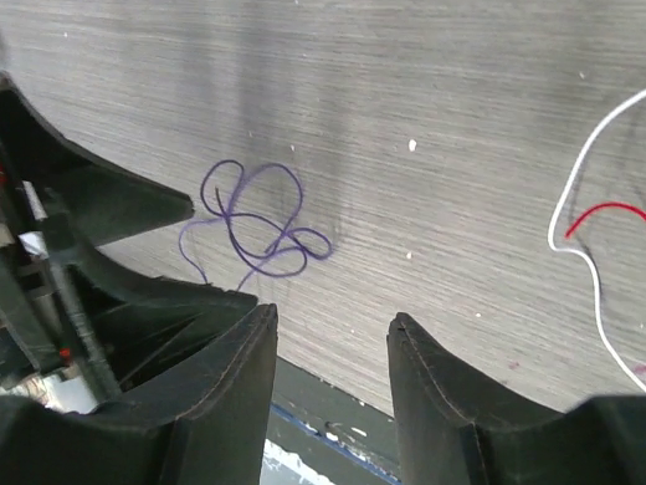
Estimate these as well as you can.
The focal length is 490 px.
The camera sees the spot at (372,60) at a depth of 0.241 m.
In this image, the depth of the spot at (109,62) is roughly 0.374 m.
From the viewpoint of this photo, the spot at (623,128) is 0.186 m away.
